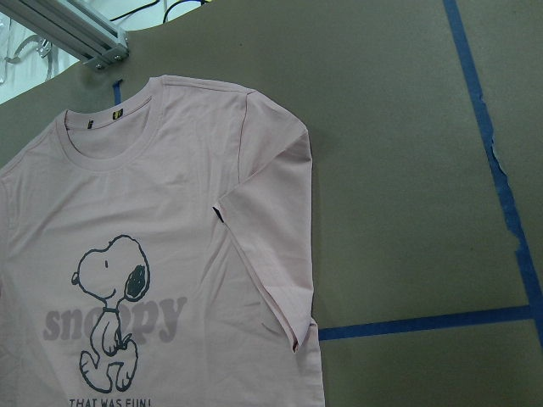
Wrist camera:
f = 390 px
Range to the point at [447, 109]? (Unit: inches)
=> 13.5 inches
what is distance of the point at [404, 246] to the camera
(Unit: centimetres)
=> 33.5 centimetres
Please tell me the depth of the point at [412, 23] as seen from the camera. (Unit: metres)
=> 0.372 metres
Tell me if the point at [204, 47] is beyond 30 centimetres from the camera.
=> Yes
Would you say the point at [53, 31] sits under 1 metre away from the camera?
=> Yes
